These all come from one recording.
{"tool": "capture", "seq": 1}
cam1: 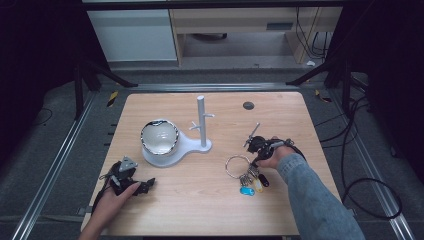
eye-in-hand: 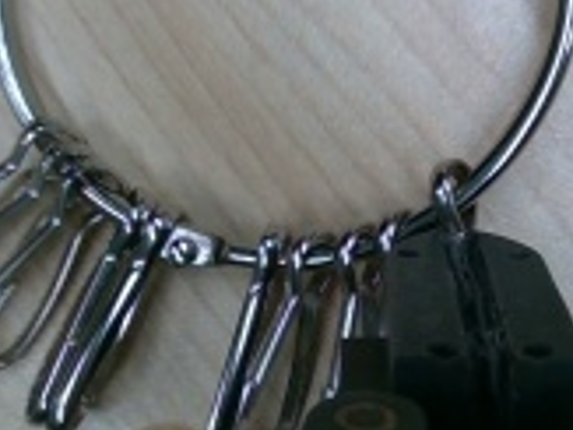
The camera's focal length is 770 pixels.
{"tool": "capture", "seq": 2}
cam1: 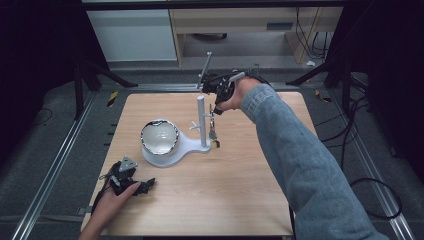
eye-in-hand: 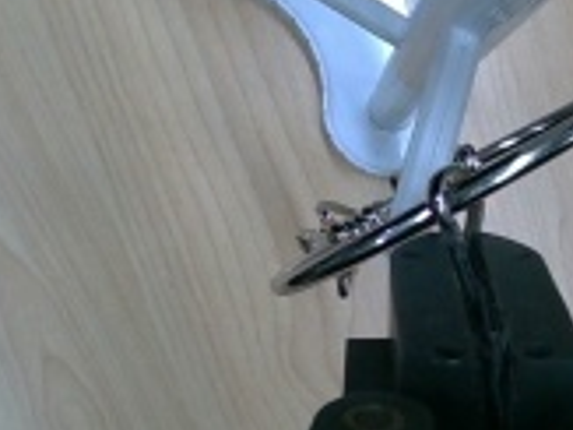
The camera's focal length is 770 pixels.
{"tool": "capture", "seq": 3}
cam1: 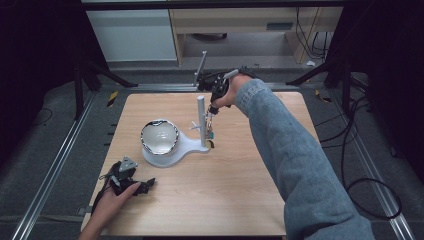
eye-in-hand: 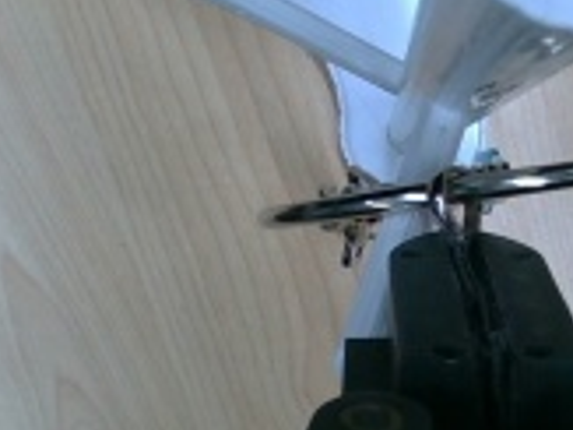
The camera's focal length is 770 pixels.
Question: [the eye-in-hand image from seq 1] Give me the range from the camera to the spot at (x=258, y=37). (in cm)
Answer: Approximately 11.9 cm.

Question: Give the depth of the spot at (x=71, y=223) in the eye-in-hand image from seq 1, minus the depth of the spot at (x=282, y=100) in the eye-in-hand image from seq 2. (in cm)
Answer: -20.6 cm.

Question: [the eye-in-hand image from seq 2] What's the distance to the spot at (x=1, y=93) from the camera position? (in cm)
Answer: Approximately 33.4 cm.

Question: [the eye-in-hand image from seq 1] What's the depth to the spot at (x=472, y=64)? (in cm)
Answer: Approximately 11.3 cm.

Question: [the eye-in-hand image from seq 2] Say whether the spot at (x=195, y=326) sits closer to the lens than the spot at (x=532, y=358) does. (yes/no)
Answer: No.

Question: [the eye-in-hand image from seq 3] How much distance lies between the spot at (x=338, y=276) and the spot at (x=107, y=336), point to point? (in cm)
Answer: Approximately 9.9 cm.

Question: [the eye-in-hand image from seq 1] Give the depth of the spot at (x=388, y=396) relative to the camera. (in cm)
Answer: Approximately 7.5 cm.

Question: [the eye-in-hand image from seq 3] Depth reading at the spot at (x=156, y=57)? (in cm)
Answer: Approximately 32.4 cm.

